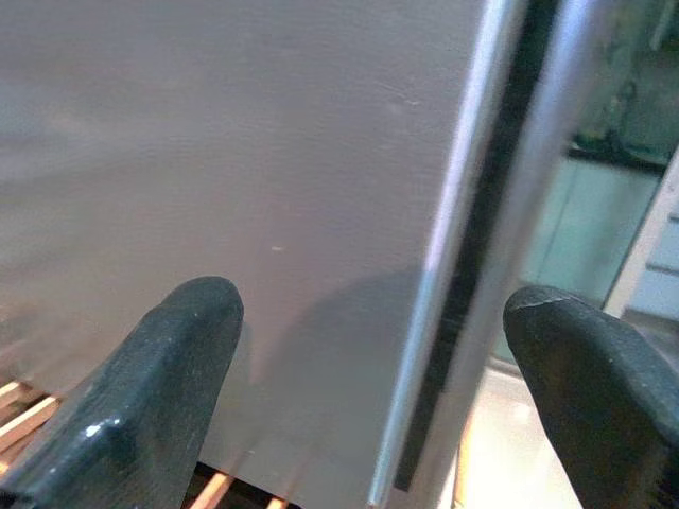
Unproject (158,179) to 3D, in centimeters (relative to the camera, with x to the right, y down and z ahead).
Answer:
(-9.5, -3.8, 22.1)

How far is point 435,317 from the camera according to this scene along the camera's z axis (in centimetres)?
20.3

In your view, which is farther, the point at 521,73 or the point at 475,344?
the point at 475,344

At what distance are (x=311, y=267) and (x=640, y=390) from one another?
16.1cm

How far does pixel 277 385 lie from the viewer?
255mm

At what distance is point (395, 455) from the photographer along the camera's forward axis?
9.81 inches

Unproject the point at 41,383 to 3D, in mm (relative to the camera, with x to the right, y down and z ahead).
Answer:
(-255, 109, 364)

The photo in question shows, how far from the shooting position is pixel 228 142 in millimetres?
197

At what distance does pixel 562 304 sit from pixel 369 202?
112 mm

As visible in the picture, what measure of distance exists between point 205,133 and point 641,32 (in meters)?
1.216

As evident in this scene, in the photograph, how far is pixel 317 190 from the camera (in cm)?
19.2

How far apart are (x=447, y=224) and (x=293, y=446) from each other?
18.3 cm

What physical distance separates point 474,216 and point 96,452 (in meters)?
0.158

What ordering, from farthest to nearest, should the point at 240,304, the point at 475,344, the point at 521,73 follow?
1. the point at 475,344
2. the point at 521,73
3. the point at 240,304

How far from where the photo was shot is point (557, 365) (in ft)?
0.270

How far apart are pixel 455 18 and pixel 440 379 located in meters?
0.164

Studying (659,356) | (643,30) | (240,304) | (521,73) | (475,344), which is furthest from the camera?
(643,30)

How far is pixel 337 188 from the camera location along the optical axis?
7.40 inches

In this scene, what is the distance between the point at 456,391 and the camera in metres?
0.229

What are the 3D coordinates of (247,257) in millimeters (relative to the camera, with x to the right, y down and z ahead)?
(-49, 1, 221)

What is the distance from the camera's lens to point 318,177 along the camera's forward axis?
0.189 meters

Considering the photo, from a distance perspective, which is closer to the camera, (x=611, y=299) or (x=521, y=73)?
(x=521, y=73)

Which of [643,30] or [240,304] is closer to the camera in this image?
[240,304]
